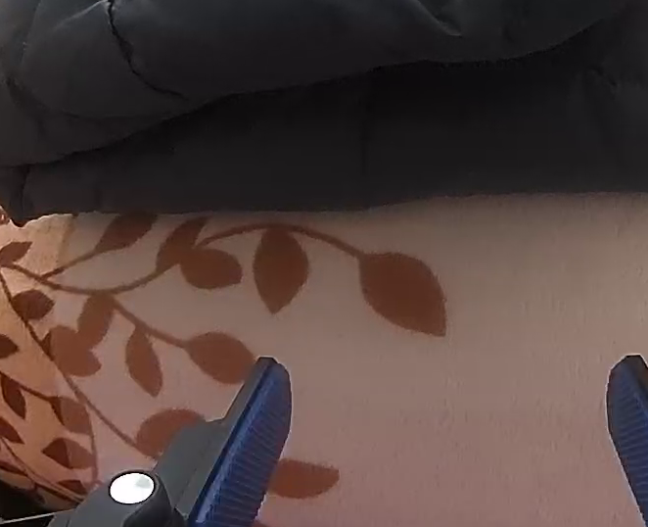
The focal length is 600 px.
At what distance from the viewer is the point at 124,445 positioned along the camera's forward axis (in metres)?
0.227

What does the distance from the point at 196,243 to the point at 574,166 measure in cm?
13.4

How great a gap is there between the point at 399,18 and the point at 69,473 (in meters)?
0.238

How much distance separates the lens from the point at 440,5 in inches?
4.31

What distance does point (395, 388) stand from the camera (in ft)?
0.586

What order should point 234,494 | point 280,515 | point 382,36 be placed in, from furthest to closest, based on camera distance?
point 280,515, point 382,36, point 234,494

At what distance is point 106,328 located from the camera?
22.5cm

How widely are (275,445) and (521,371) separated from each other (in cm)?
8.3

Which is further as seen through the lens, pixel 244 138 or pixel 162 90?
pixel 244 138

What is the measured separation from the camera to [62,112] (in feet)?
0.555

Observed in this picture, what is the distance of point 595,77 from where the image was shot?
0.142 m

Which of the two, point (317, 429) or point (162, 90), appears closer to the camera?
point (162, 90)

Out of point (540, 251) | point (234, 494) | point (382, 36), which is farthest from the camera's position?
point (540, 251)

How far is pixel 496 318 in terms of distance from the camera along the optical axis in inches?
6.74

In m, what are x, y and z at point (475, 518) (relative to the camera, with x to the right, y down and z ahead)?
(0.043, 0.078, 0.169)

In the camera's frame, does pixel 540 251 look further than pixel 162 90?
Yes

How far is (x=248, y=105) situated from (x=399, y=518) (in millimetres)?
137

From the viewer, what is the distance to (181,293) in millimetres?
215

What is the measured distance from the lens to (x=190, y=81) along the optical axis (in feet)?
0.475

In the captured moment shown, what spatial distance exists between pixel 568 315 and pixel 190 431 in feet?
0.375

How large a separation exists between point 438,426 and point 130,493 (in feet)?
0.372

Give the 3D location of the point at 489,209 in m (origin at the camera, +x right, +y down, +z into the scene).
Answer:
(0.051, -0.017, 0.181)

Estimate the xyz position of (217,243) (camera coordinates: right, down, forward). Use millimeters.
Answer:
(-38, -7, 216)
